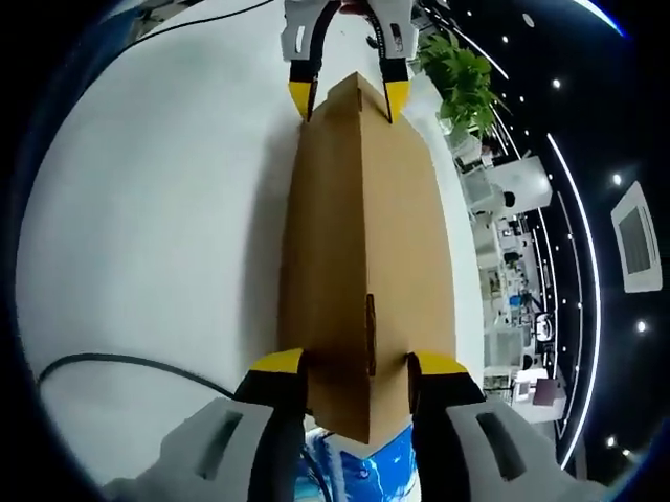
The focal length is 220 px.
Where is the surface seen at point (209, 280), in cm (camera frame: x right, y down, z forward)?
(-9.6, 1.8, 12.9)

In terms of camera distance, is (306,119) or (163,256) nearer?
(163,256)

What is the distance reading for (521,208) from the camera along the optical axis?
13.548ft

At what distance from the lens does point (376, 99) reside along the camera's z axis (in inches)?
7.20

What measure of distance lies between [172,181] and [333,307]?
0.14 metres

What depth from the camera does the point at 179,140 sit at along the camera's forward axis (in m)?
0.12

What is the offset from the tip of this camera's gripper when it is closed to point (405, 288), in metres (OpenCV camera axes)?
(0.022, -0.035, 0.002)

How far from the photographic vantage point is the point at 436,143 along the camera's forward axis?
78.5cm

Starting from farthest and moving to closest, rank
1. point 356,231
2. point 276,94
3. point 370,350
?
point 276,94 > point 356,231 > point 370,350

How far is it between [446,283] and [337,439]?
18.8 centimetres

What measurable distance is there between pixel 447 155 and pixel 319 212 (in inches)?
40.65

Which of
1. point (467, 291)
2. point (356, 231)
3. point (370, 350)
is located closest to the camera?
point (370, 350)

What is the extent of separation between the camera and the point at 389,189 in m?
0.14

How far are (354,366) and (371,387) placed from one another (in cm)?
1.4

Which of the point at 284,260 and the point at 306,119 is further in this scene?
the point at 306,119

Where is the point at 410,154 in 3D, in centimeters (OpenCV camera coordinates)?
(6.0, -9.9, 19.6)

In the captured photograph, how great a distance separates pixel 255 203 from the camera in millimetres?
168

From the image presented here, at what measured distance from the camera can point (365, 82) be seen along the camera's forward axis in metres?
0.18

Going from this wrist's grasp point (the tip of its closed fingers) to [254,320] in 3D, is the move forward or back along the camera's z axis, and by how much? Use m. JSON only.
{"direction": "forward", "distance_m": 0.021}

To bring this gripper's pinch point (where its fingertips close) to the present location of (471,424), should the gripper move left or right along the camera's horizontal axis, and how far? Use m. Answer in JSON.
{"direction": "right", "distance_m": 0.027}

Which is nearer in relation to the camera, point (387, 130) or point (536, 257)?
point (387, 130)

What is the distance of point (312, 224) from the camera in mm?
148

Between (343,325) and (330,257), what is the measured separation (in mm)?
40

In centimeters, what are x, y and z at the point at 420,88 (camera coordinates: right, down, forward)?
(21.8, -51.3, 51.1)

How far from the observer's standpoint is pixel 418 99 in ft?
1.78

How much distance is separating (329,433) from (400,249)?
190 mm

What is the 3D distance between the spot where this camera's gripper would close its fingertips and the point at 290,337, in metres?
0.05
